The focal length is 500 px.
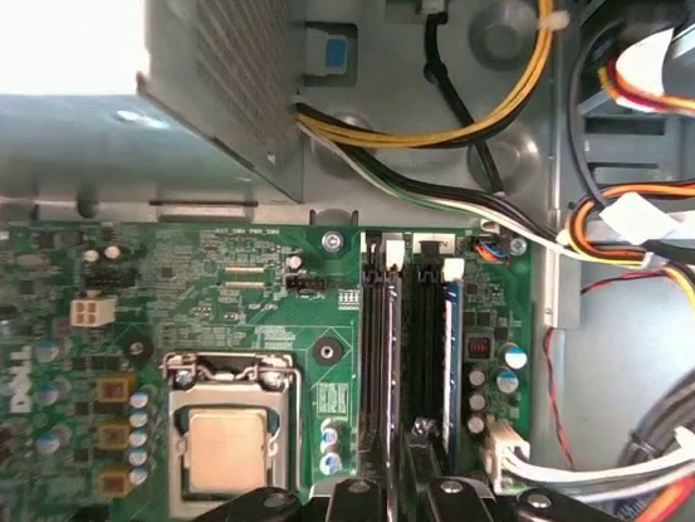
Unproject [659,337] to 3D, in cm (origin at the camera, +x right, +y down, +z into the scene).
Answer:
(13.4, 3.3, 20.9)

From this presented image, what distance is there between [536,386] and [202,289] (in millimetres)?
140

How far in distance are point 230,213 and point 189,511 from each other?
118 millimetres

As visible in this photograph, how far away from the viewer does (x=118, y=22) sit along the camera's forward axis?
0.054 m

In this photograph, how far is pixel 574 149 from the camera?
139mm

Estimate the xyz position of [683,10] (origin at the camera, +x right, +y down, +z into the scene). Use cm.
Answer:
(9.0, -6.7, 12.8)

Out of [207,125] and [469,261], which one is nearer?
[207,125]

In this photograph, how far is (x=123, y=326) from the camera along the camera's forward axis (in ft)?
0.649

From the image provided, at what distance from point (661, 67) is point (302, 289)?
5.42 inches

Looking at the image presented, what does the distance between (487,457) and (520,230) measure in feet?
0.275

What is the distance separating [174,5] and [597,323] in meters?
0.203

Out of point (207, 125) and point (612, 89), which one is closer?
point (207, 125)

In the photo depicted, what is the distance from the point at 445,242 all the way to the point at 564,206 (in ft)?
0.172

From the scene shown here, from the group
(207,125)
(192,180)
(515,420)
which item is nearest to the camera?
(207,125)

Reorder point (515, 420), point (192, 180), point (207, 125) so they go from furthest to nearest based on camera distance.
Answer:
point (515, 420), point (192, 180), point (207, 125)

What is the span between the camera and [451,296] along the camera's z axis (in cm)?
17.1

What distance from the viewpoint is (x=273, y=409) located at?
19.4cm

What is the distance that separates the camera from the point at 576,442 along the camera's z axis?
209 millimetres

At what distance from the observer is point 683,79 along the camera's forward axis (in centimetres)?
14.7

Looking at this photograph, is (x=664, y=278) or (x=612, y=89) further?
(x=664, y=278)

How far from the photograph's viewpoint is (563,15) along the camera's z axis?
14.1 cm

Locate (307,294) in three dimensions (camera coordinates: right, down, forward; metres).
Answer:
(-0.016, 0.013, 0.196)

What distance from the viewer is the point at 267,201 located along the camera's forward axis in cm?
19.9
